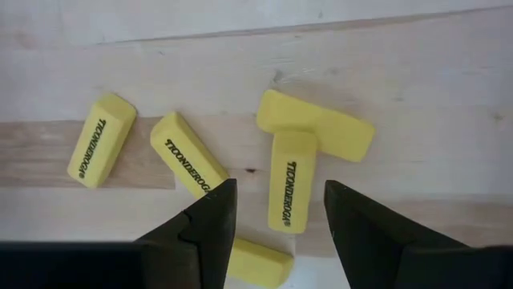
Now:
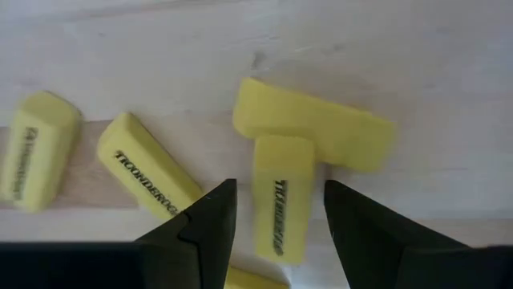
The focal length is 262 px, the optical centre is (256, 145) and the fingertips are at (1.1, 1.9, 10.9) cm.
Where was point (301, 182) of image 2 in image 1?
[306, 166]
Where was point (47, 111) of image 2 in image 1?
[114, 108]
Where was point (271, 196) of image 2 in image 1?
[284, 175]
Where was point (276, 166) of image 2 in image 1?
[288, 154]
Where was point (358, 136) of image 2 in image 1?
[348, 133]
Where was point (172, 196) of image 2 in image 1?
[206, 176]
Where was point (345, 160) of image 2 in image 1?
[338, 151]
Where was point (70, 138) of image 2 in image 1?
[128, 130]
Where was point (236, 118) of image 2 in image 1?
[258, 118]
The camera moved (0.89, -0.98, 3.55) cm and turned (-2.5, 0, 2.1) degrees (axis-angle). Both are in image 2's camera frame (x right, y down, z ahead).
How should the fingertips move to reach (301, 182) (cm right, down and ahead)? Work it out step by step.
In image 1: (306, 166)
Lens distortion: small
Without the rotation = (306, 166) rotated by (2.5, 0, -2.1) degrees = (306, 153)
Shift in y = 153 - 182 = -29 px
Pixels from centre = 153 - 145 = 8 px
Depth = (focal length × move down - pixels from centre × move ahead) / shift = (262 × (-0.98) - 8 × 3.55) / (-29) = (-256.76 - 28.4) / (-29) = -285.16 / (-29) = 9.8 cm
Right of the camera = (x - centre x) × depth / focal length = (301 - 256) × 9.8 / 262 = 1.7 cm
Down from the camera = (y - centre y) × depth / focal length = (182 - 145) × 9.8 / 262 = 1.4 cm
Offset = (right, down, depth) - fingertips = (1.7, 1.4, 9.8) - (1.1, 1.9, 10.9) = (0.6, -0.5, -1.1) cm
Between the fingers? yes
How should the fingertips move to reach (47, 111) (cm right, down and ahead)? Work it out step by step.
In image 1: (114, 108)
Lens distortion: small
Without the rotation = (114, 108) rotated by (2.5, 0, -2.1) degrees = (112, 102)
Shift in x = 112 - 47 = 65 px
Pixels from centre = 112 - 256 = -144 px
Depth = (focal length × move right - pixels from centre × move ahead) / shift = (262 × 0.89 - (-144) × 3.55) / 65 = (233.18 - (-511.2)) / 65 = 744.38 / 65 = 11.5 cm
Right of the camera = (x - centre x) × depth / focal length = (47 - 256) × 11.5 / 262 = -9.2 cm
Down from the camera = (y - centre y) × depth / focal length = (111 - 145) × 11.5 / 262 = -1.5 cm
Offset = (right, down, depth) - fingertips = (-9.2, -1.5, 11.5) - (1.1, 1.9, 10.9) = (-10.3, -3.4, 0.6) cm
Between the fingers? no
